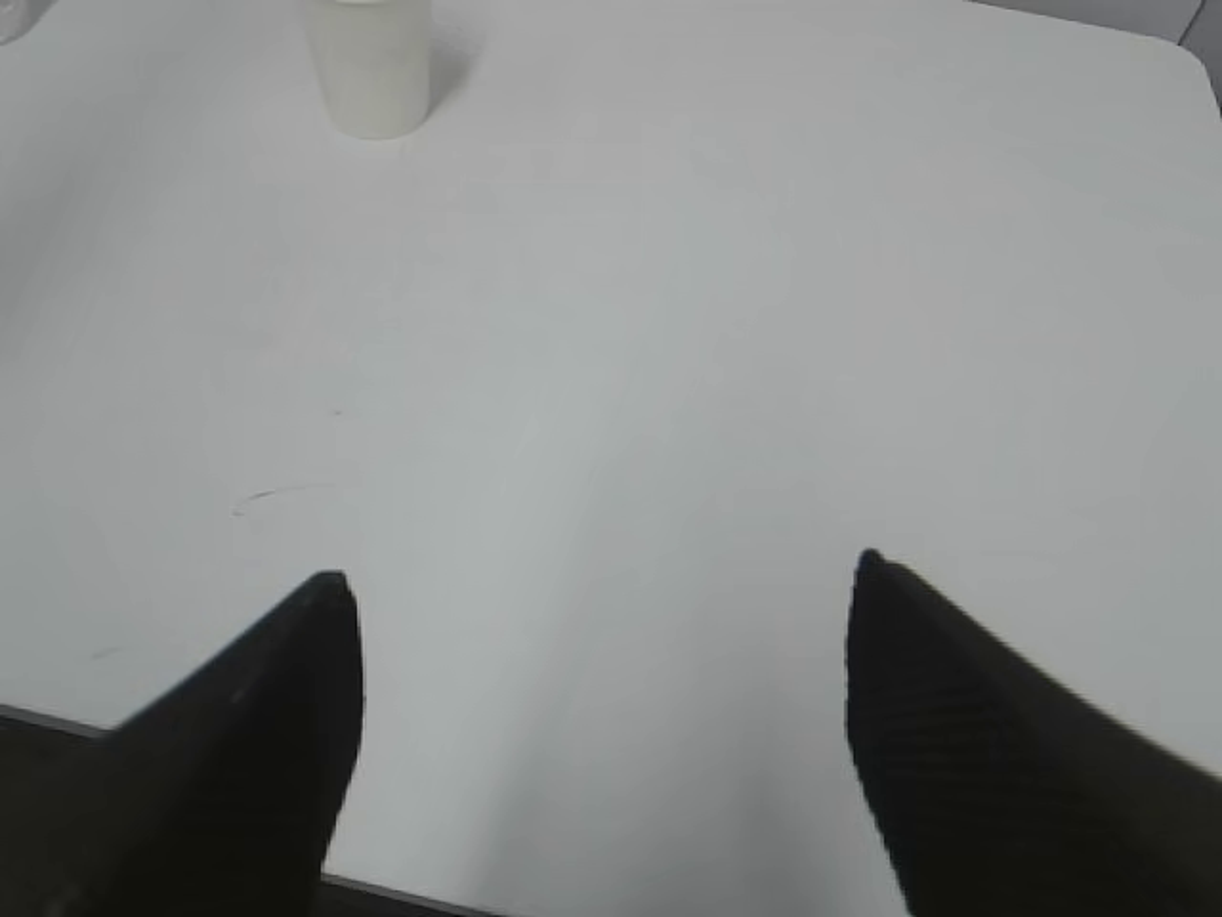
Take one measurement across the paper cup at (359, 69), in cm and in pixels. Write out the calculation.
Physical size ≈ 5.6 cm
Edges: (316, 69), (430, 69)
Apparent size = 430 - 316 = 114 px
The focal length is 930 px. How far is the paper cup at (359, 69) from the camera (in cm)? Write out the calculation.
Depth = focal length * physical size / apparent size = 930 * 5.6 / 114 = 45.7 cm
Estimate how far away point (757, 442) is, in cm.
41.1
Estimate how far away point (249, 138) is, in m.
0.49
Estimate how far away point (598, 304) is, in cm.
45.0
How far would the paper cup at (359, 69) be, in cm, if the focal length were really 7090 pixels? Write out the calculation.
Depth = focal length * physical size / apparent size = 7090 * 5.6 / 114 = 348.3 cm
